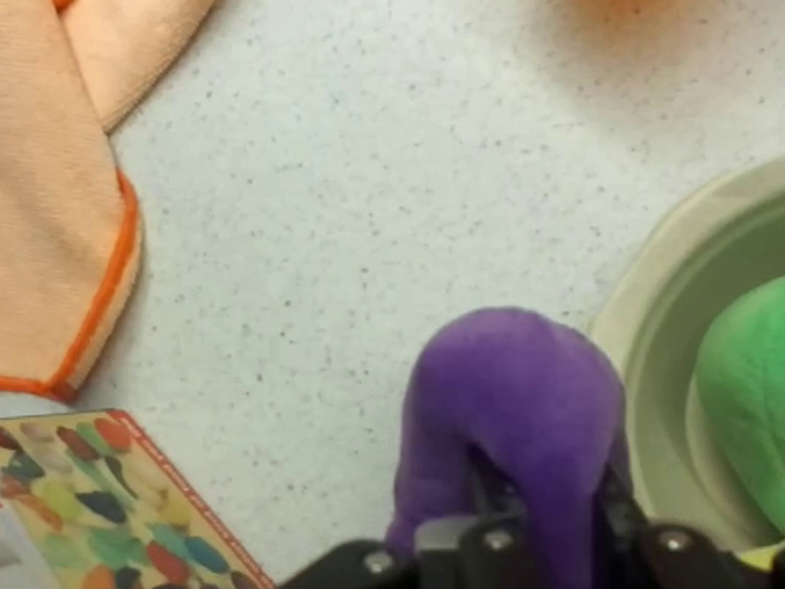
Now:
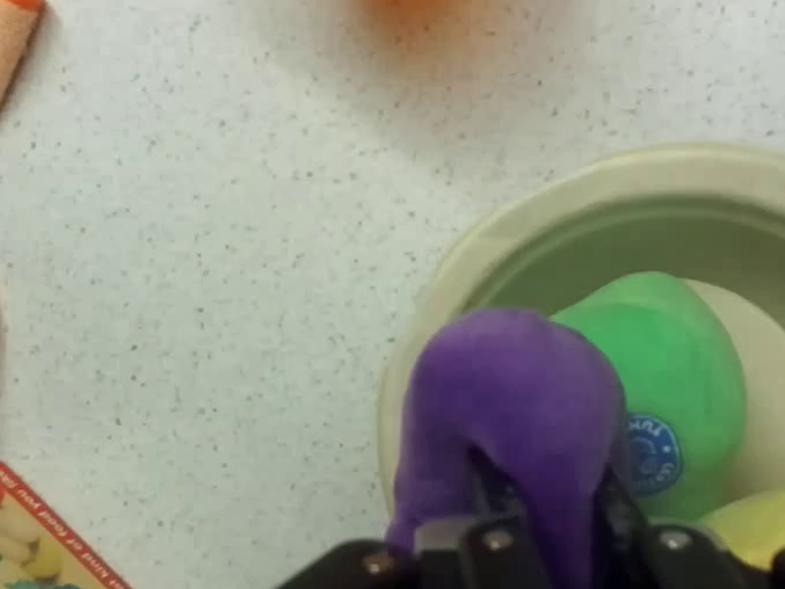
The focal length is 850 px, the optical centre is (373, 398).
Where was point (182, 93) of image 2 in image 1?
[375, 55]
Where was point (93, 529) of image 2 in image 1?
[216, 488]
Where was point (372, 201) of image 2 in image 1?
[561, 174]
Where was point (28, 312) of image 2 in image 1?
[178, 259]
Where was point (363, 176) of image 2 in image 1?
[554, 149]
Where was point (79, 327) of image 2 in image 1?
[231, 278]
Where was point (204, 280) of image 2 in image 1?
[373, 239]
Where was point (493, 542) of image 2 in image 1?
on the gripper
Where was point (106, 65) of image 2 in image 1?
[298, 22]
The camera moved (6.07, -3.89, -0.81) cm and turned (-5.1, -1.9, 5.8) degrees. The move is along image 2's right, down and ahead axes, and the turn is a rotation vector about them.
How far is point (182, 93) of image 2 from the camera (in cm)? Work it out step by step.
Match in image 1: (375, 55)
Lens distortion: small
With the camera's turn undone = (375, 55) rotated by (5.1, 1.9, -5.8) degrees = (364, -36)
Parallax in x = 364 - 182 = 182 px
Pixels from centre = 364 - 373 = -9 px
Depth = (focal length * move right - pixels from centre * move ahead) / parallax = (850 * 6.07 - (-9) * (-0.81)) / 182 = (5159.5 - 7.29) / 182 = 5152.21 / 182 = 28.3 cm
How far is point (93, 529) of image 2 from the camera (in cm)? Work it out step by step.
Match in image 1: (216, 488)
Lens distortion: small
With the camera's turn undone = (216, 488) rotated by (5.1, 1.9, -5.8) degrees = (252, 426)
Parallax in x = 252 - 93 = 159 px
Pixels from centre = 252 - 373 = -121 px
Depth = (focal length * move right - pixels from centre * move ahead) / parallax = (850 * 6.07 - (-121) * (-0.81)) / 159 = (5159.5 - 98.01) / 159 = 5061.49 / 159 = 31.8 cm
